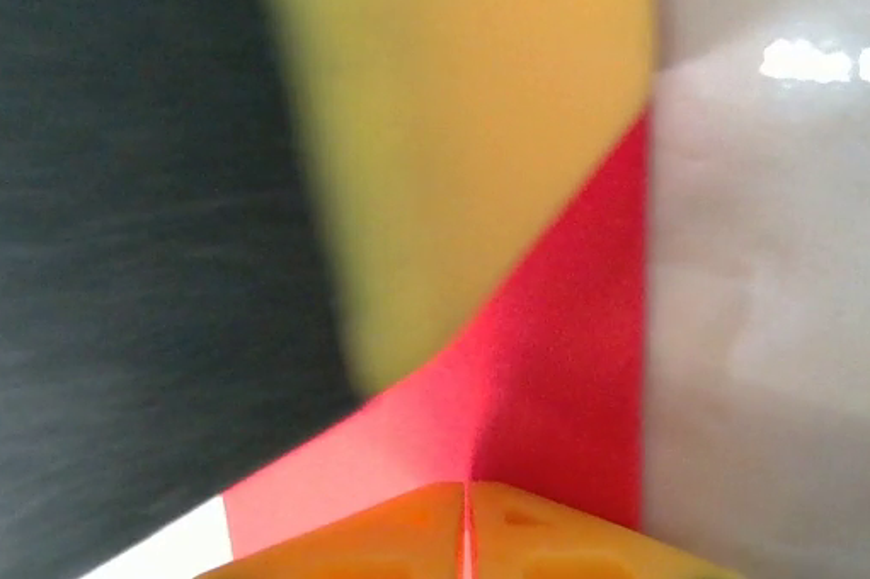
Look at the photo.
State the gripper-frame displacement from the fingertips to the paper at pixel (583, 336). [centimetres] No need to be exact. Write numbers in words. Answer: one centimetre right; three centimetres up; zero centimetres back
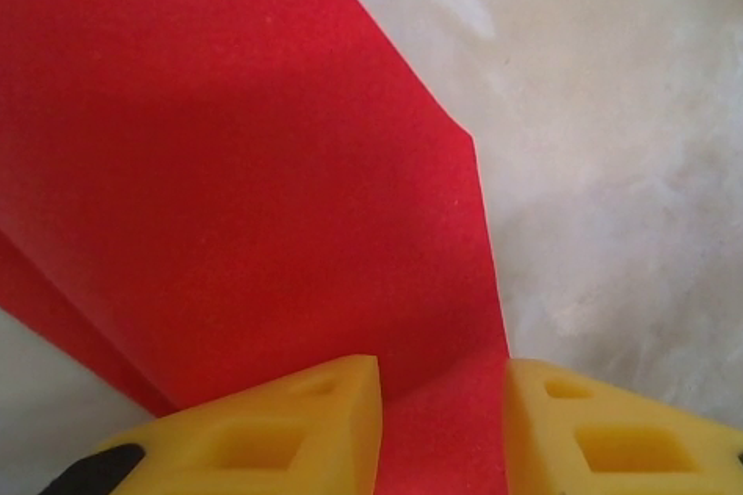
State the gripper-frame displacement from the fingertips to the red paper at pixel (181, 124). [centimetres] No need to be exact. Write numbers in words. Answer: three centimetres left; four centimetres up; zero centimetres forward
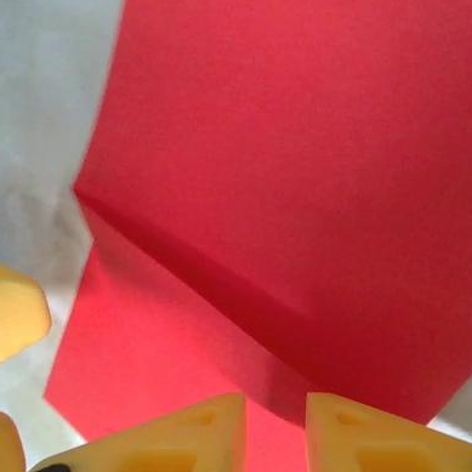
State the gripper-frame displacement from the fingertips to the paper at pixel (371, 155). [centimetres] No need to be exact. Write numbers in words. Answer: two centimetres right; five centimetres up; two centimetres forward
